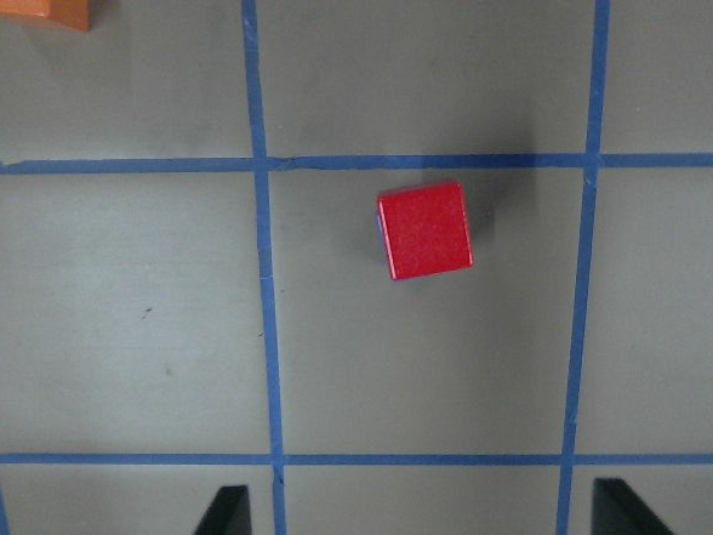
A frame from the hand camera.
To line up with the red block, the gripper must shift right.
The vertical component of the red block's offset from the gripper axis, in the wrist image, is 87 millimetres up.
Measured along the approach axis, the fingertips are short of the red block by 214 millimetres.
